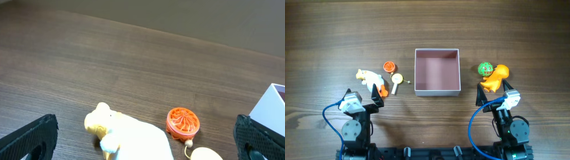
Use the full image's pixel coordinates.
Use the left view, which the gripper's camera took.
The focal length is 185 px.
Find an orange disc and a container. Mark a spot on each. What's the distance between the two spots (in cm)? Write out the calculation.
Orange disc: at (183, 122), depth ≈ 28.6 cm
Container: at (283, 117), depth ≈ 25.2 cm
Gap across the image ≈ 13.2 cm
Depth gap = 28.6 - 25.2 = 3.4 cm
Distance = √(gap across the image² + depth gap²) = √(13.2² + 3.4²) = 13.6 cm
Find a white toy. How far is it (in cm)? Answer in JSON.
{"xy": [129, 137], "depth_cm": 20.1}
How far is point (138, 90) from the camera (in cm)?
36.5
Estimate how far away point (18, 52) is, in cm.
40.4
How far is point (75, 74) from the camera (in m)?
0.373
